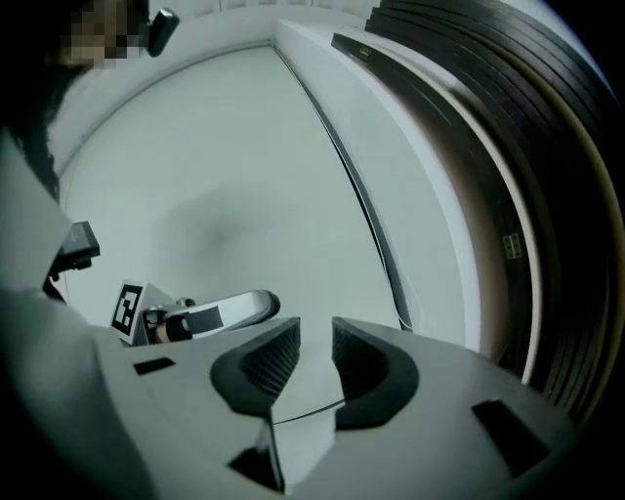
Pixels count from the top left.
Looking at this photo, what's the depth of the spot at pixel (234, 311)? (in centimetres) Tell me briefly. The spot at pixel (234, 311) appears at a camera distance of 11.9 centimetres.
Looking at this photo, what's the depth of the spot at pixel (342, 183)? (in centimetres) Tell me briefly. The spot at pixel (342, 183) appears at a camera distance of 35.7 centimetres.
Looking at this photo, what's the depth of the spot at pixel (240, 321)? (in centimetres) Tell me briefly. The spot at pixel (240, 321) appears at a camera distance of 11.5 centimetres.
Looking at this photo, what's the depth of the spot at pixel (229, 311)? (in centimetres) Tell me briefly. The spot at pixel (229, 311) appears at a camera distance of 11.8 centimetres.
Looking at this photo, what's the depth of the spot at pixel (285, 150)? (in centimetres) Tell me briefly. The spot at pixel (285, 150) appears at a camera distance of 35.0 centimetres.
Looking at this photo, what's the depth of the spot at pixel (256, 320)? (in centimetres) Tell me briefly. The spot at pixel (256, 320) appears at a camera distance of 12.0 centimetres.
